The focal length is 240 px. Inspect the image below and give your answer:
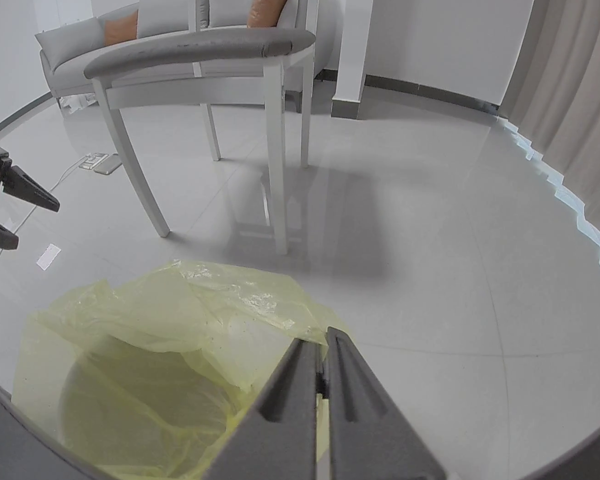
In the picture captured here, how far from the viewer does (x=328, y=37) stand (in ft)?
3.806

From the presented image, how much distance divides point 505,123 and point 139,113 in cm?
258.8

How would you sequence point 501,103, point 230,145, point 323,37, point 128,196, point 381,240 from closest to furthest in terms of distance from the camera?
point 381,240
point 128,196
point 230,145
point 323,37
point 501,103

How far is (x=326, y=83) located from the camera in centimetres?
151.3

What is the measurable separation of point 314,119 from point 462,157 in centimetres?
73.4

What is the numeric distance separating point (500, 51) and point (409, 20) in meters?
0.713

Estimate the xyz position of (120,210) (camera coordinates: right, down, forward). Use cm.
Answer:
(-58.1, -7.8, 66.6)

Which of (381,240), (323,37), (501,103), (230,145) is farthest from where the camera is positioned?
(501,103)

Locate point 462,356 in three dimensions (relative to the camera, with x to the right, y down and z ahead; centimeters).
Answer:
(32.1, 24.7, 39.9)

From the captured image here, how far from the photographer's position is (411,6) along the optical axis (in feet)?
3.273

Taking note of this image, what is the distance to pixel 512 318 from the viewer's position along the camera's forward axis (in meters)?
0.432

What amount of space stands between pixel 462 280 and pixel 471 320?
0.107m

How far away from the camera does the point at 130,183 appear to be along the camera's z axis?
2.478 ft

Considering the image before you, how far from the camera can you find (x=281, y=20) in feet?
2.576

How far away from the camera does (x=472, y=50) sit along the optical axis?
3.497 ft

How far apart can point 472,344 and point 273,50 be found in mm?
629

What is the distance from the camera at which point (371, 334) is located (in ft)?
1.462

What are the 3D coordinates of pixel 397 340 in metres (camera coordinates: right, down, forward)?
(0.189, 0.203, 0.434)

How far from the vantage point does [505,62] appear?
102.6 cm

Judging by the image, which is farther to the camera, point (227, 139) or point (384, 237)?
point (227, 139)

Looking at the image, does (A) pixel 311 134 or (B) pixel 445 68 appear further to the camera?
(B) pixel 445 68

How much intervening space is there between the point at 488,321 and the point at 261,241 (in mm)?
576
